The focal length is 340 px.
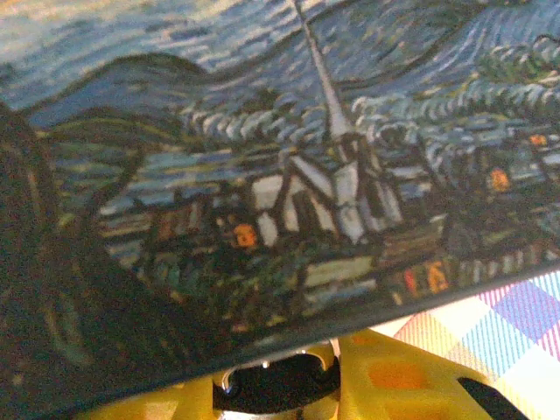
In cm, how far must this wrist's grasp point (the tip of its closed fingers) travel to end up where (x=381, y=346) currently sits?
3.0

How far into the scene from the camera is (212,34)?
7.7cm

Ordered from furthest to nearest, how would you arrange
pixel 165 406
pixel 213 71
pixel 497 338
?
pixel 497 338, pixel 213 71, pixel 165 406

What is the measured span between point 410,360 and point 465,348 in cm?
73.5

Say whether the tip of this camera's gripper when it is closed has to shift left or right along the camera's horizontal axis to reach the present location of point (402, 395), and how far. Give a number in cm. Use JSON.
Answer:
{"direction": "right", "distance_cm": 2.0}

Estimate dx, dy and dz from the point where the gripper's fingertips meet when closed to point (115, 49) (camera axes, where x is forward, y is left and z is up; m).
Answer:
(-0.019, 0.035, 0.070)

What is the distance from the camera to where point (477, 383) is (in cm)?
6.1

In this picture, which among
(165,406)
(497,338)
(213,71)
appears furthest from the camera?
(497,338)

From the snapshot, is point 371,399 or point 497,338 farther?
point 497,338

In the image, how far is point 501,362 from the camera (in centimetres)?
63.0

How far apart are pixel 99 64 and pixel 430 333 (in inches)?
31.03

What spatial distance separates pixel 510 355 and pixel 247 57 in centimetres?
76.8

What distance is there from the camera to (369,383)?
0.06m

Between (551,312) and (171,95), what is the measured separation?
2.588 feet

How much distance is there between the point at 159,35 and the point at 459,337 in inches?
30.74

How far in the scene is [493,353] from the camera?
25.30 inches

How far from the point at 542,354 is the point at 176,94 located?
0.78 m

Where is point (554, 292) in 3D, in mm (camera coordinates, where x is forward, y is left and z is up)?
(631, -518, -151)

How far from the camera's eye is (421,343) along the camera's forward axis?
2.344ft

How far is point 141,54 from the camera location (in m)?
0.07

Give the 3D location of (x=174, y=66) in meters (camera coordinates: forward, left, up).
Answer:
(0.075, 0.022, 0.032)

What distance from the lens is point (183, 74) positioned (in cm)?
7.5

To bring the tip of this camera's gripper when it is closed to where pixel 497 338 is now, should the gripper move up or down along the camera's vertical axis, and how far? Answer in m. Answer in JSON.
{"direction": "down", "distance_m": 0.208}

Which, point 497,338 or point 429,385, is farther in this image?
point 497,338

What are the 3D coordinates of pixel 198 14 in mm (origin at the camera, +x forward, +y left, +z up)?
(77, 17, 45)

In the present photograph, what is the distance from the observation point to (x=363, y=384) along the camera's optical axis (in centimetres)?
6.1

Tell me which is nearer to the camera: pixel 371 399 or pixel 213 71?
pixel 371 399
